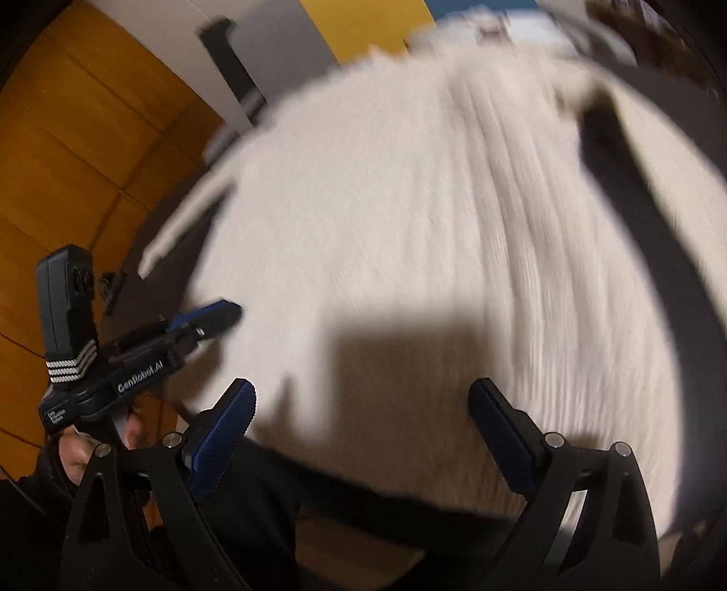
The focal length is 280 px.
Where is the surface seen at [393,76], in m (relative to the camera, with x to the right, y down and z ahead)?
(0.044, -0.294, 0.272)

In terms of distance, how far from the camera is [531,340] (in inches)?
4.21

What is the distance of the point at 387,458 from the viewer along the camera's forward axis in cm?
12.1

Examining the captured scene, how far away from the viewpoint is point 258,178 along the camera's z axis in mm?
302

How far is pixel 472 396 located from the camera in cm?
10.4

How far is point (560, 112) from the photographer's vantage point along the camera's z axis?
13.7 cm

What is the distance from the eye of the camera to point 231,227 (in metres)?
0.287

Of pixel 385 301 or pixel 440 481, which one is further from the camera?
pixel 385 301

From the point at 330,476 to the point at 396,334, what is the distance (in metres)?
0.087

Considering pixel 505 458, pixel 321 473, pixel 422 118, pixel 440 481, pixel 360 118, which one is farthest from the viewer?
pixel 360 118

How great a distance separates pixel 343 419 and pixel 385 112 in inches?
10.84

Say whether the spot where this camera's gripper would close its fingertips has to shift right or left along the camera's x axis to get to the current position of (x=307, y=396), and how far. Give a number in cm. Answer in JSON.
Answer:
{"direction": "left", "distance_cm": 3.2}

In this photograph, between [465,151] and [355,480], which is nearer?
[355,480]

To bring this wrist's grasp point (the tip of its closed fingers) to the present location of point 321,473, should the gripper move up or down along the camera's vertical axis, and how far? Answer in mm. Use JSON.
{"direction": "down", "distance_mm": 59}

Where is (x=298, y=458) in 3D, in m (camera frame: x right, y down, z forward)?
(-0.036, 0.092, 0.144)

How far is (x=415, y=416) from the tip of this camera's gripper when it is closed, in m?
0.032

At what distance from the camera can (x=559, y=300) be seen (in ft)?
0.346

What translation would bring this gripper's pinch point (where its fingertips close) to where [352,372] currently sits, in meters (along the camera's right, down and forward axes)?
(-0.005, 0.001, 0.018)

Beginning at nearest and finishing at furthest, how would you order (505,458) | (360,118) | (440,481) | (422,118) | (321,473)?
(505,458) < (440,481) < (321,473) < (422,118) < (360,118)

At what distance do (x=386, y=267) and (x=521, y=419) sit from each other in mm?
109

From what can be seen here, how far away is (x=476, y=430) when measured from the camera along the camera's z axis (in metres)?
0.107

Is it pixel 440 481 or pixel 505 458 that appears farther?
pixel 440 481

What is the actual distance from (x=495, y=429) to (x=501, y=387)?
2.9 cm

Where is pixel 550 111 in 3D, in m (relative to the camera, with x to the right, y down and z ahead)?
(0.154, -0.154, 0.142)

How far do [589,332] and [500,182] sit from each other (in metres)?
0.102

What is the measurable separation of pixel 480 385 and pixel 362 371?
0.215 ft

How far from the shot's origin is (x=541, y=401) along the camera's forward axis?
0.095m
